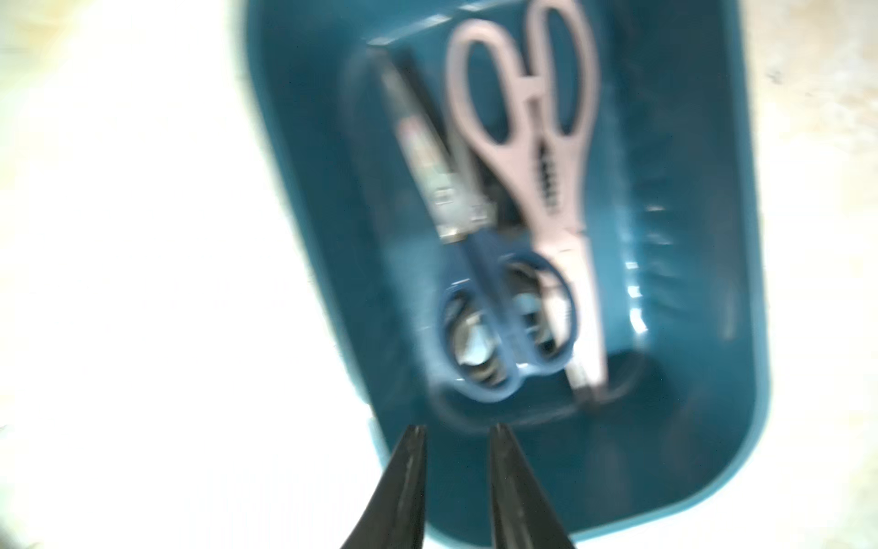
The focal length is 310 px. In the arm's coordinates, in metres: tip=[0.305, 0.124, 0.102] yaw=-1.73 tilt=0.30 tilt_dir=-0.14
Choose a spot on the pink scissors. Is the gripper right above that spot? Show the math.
Pink scissors: pixel (536, 191)
Where the gripper would land: (451, 347)
Offset right in the picture ~ 0.041 m
Offset up in the picture ~ 0.077 m
Picture right, in the arm's axes = (cos(yaw), sin(yaw)) = (cos(-1.73), sin(-1.73)) = (-0.159, -0.987)
Picture up, in the arm's axes = (-sin(yaw), cos(yaw)) = (0.987, -0.159)
Move = offset right * picture right + offset up * picture up = 0.041 * (-0.159, -0.987) + 0.077 * (0.987, -0.159) = (0.069, -0.053) m
New position = tip + move = (0.305, 0.124) + (0.069, -0.053) = (0.374, 0.071) m
Distance to move = sqrt(0.069**2 + (-0.053)**2) = 0.087 m
Lined up (within 0.02 m)? 0.087 >= 0.02, so no
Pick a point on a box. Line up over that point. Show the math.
Box: pixel (712, 332)
Where the gripper would land: (451, 347)
Offset right in the picture ~ 0.120 m
Offset up in the picture ~ 0.015 m
Picture right, in the arm's axes = (cos(yaw), sin(yaw)) = (cos(-1.73), sin(-1.73)) = (-0.159, -0.987)
Picture up, in the arm's axes = (-sin(yaw), cos(yaw)) = (0.987, -0.159)
Move = offset right * picture right + offset up * picture up = 0.120 * (-0.159, -0.987) + 0.015 * (0.987, -0.159) = (-0.004, -0.121) m
New position = tip + move = (0.305, 0.124) + (-0.004, -0.121) = (0.301, 0.003) m
Distance to move = sqrt((-0.004)**2 + (-0.121)**2) = 0.121 m
Lined up to begin with (within 0.02 m)? 0.121 >= 0.02, so no
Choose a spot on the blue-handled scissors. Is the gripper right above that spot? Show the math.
Blue-handled scissors: pixel (504, 328)
Where the gripper would land: (451, 347)
Offset right in the picture ~ 0.026 m
Offset up in the picture ~ 0.013 m
Picture right, in the arm's axes = (cos(yaw), sin(yaw)) = (cos(-1.73), sin(-1.73)) = (-0.159, -0.987)
Picture up, in the arm's axes = (-sin(yaw), cos(yaw)) = (0.987, -0.159)
Move = offset right * picture right + offset up * picture up = 0.026 * (-0.159, -0.987) + 0.013 * (0.987, -0.159) = (0.009, -0.028) m
New position = tip + move = (0.305, 0.124) + (0.009, -0.028) = (0.314, 0.096) m
Distance to move = sqrt(0.009**2 + (-0.028)**2) = 0.029 m
Lined up (within 0.02 m)? 0.029 >= 0.02, so no
